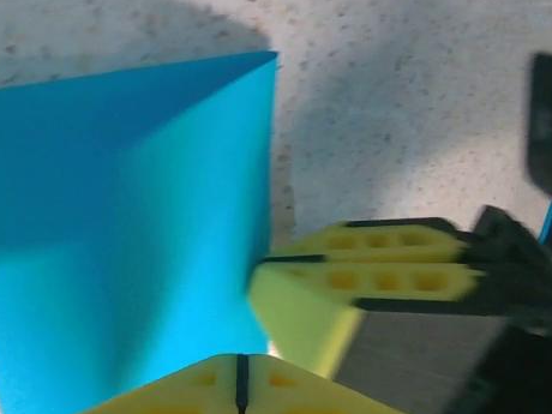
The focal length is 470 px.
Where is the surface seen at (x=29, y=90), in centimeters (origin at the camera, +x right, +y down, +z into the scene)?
(-5.1, -2.4, 9.2)

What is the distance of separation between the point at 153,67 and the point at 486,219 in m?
0.133

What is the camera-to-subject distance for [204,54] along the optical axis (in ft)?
0.408

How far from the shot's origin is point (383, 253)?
14.8cm

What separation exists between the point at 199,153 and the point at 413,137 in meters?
0.141

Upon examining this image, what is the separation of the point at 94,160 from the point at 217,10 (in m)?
0.053

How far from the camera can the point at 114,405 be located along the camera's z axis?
6.8 centimetres

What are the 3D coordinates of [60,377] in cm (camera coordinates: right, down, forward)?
(-5.5, 4.3, 11.4)

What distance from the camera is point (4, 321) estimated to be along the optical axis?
0.101 meters

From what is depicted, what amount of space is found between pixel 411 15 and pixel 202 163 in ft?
0.403

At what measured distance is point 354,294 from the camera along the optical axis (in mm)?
128

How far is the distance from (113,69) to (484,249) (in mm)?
122

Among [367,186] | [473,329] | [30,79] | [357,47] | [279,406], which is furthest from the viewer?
[367,186]

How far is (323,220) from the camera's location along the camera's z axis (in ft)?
0.642

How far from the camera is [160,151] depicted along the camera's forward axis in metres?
0.114

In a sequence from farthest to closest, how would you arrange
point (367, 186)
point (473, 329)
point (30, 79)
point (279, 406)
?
point (367, 186), point (473, 329), point (30, 79), point (279, 406)

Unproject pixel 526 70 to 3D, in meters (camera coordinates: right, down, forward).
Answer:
(0.168, -0.092, 0.328)

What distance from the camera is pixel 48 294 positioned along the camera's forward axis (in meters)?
0.104

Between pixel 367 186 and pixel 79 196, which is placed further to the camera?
pixel 367 186

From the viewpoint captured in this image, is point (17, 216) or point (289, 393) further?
point (17, 216)

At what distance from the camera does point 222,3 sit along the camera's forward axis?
0.123m

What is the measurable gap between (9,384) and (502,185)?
0.362 m
